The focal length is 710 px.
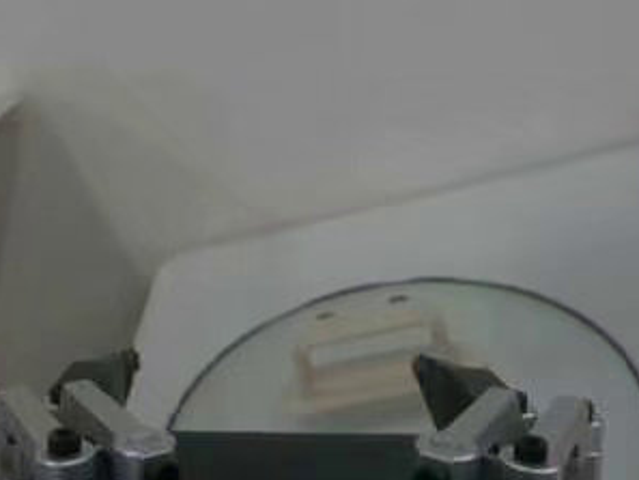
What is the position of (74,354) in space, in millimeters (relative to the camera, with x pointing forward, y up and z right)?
(740, -121, -262)

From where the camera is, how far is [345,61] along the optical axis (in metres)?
0.624

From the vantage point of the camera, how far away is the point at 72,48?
1.994 feet

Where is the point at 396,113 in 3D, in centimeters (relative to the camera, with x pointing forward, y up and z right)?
(64.7, 11.6, 6.9)

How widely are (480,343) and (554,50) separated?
295 millimetres

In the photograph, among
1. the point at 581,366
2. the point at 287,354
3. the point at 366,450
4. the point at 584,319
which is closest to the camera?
the point at 366,450

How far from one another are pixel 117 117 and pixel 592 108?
431 mm

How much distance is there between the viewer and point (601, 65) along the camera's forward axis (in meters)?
0.635

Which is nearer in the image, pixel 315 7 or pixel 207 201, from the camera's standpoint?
pixel 315 7

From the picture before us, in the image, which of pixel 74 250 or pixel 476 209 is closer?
pixel 476 209

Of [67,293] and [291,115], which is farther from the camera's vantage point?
[67,293]

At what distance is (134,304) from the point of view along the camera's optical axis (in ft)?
2.362

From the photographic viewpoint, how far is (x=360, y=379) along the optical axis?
40.5 cm

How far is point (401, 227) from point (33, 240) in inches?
14.20

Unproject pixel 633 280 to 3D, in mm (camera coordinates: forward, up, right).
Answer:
(495, -26, 208)

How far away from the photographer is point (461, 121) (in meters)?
0.652

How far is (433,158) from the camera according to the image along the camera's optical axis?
66.6 centimetres

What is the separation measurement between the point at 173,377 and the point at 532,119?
1.278 ft

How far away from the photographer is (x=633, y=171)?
621 millimetres

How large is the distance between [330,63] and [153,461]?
518 millimetres

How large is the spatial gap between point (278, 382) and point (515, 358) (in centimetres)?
15.1

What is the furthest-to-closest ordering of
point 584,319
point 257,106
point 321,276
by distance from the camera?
point 257,106, point 321,276, point 584,319

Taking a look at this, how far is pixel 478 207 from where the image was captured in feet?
2.063
